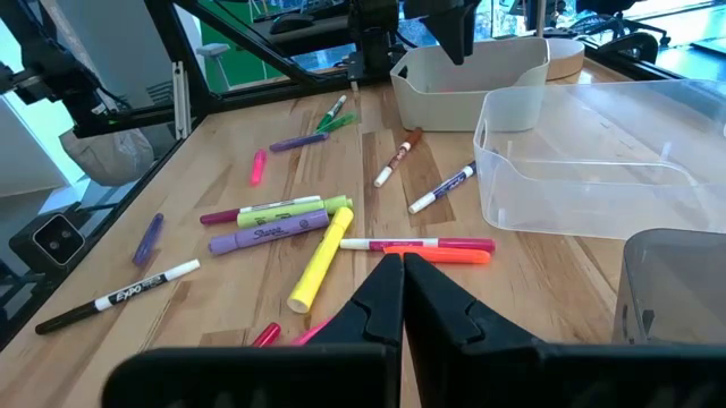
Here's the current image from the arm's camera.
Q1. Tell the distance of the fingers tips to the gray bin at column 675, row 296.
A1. around 16.0 centimeters

